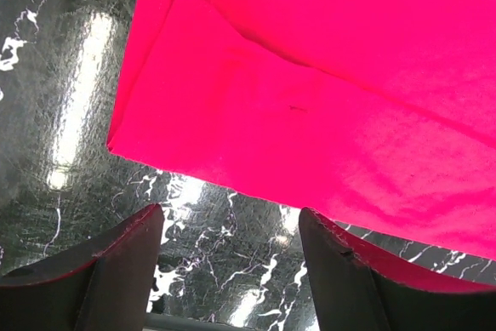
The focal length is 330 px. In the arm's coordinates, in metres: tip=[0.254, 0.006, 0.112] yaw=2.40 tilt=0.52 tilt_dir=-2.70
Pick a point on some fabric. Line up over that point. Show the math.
Fabric: pixel (337, 90)
Going straight down, the gripper lands at: (204, 151)
Offset right in the picture ~ 0.095 m
Offset up in the picture ~ 0.040 m
Picture right, in the arm's axes = (cos(yaw), sin(yaw)) = (cos(2.40), sin(2.40)) = (-0.737, 0.675)
Picture up, in the arm's axes = (-sin(yaw), cos(yaw)) = (-0.675, -0.737)
Move = offset right * picture right + offset up * picture up = 0.095 * (-0.737, 0.675) + 0.040 * (-0.675, -0.737) = (-0.097, 0.035) m
New position = tip + move = (0.254, 0.006) + (-0.097, 0.035) = (0.157, 0.041) m
Distance to move = sqrt((-0.097)**2 + 0.035**2) = 0.103 m
Lined up to begin with (within 0.02 m)? 0.103 >= 0.02, so no
